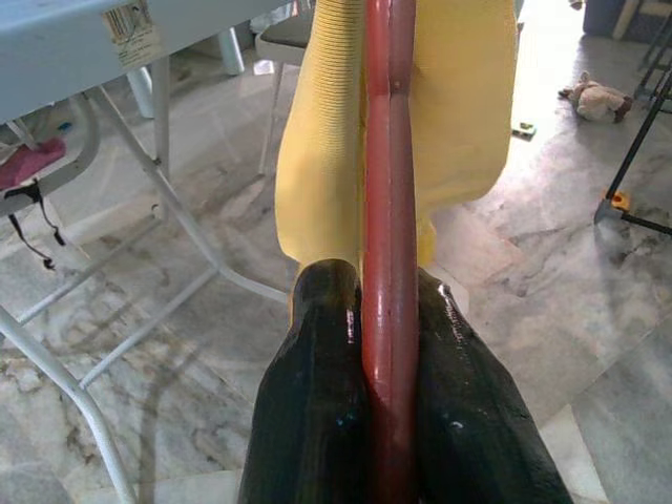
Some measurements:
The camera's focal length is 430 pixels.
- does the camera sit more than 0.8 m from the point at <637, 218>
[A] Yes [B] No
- [A] Yes
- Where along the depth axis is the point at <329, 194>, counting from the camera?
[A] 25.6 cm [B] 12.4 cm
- [B] 12.4 cm
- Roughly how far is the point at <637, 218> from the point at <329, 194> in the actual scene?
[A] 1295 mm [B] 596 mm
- [A] 1295 mm
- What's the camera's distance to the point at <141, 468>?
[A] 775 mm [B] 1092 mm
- [A] 775 mm
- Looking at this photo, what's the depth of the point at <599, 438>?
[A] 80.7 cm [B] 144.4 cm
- [A] 80.7 cm
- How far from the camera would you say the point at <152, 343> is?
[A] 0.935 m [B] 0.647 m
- [A] 0.935 m
